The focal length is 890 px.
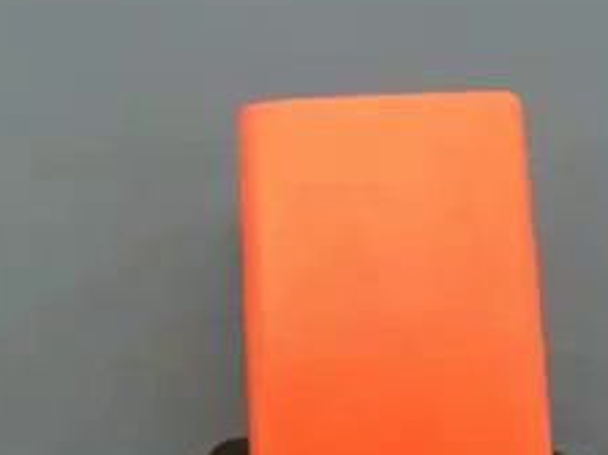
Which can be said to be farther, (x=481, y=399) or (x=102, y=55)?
(x=102, y=55)

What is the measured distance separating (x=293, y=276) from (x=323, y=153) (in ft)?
0.04

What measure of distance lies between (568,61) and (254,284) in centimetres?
6.5

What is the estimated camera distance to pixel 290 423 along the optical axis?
8.4 centimetres

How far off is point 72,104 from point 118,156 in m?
0.01

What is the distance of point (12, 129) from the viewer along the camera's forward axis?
0.424 feet

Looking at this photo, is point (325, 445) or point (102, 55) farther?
point (102, 55)

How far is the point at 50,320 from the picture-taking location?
121mm

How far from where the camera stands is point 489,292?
8.7 cm

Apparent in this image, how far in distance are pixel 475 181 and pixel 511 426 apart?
0.03 m

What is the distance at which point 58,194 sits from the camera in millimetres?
126

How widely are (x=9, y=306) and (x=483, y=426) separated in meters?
0.07

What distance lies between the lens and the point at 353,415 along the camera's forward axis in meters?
0.08

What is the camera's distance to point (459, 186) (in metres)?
0.09

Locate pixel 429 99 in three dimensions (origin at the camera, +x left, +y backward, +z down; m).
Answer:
(-0.013, -0.092, -0.013)

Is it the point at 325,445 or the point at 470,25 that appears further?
the point at 470,25

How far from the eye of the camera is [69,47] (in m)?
0.13

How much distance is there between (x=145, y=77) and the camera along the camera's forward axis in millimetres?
131

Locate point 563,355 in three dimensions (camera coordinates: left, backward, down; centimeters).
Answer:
(-3.4, -11.7, 1.7)

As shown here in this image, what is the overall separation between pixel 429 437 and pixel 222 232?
5.0cm

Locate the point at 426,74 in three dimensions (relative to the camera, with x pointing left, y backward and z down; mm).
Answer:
(-17, -129, -21)
